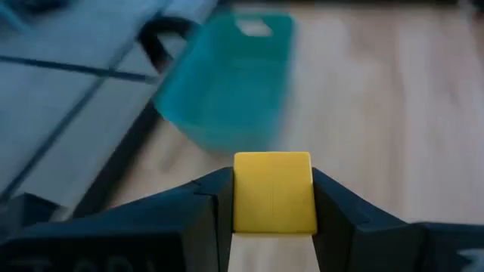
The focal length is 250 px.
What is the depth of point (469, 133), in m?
0.203
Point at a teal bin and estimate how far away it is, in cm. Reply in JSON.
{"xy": [235, 75], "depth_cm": 28.7}
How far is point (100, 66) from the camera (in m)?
1.714
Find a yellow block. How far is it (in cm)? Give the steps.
Pixel: (274, 192)
Edges: (274, 152), (274, 233)
Size in the image = 233 - 152 = 81 px
Physical size ≈ 3.0 cm
Distance from the camera = focal length × physical size / size in the image = 250 × 3.0 / 81 = 9.3 cm
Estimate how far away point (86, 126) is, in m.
1.415
